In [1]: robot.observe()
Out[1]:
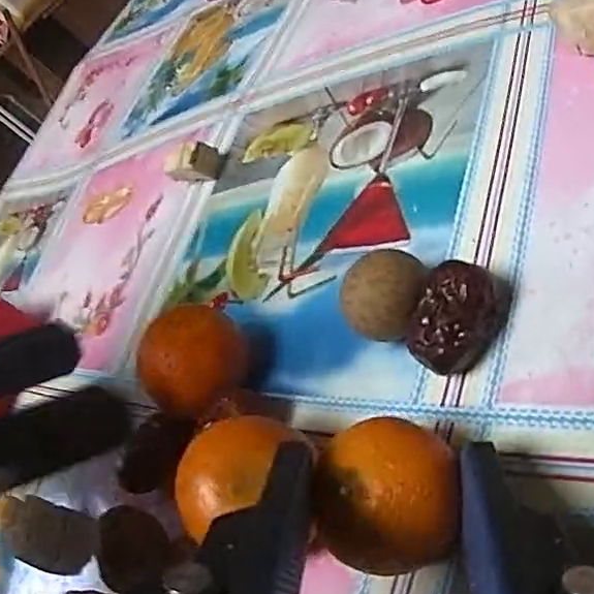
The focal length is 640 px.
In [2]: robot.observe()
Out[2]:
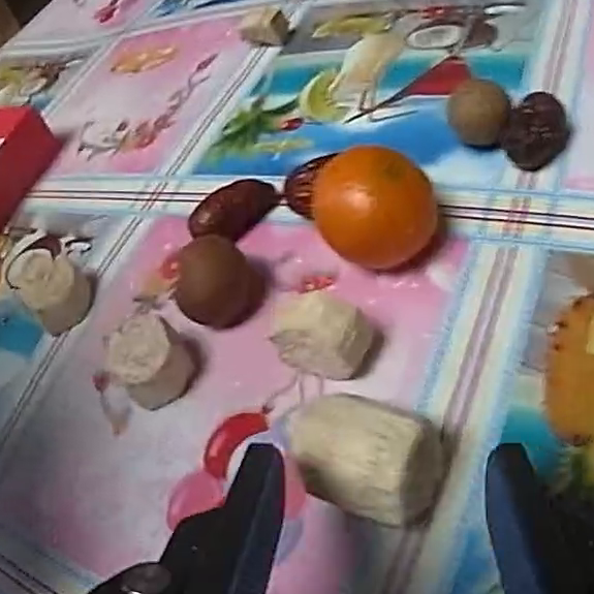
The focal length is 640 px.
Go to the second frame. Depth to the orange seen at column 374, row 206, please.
Its depth is about 167mm.
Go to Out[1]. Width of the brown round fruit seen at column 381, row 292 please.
Around 19mm across.
